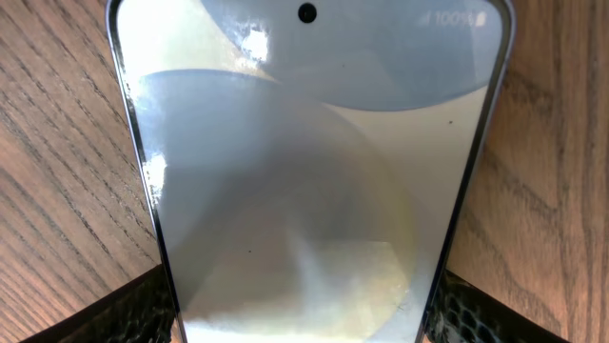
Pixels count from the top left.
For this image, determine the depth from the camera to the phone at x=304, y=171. roughly 7.1 cm
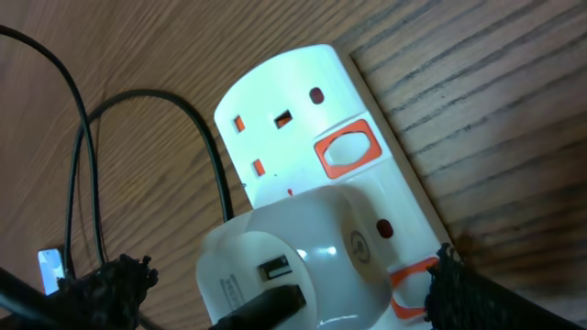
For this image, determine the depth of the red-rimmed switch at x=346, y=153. roughly 11.2 cm
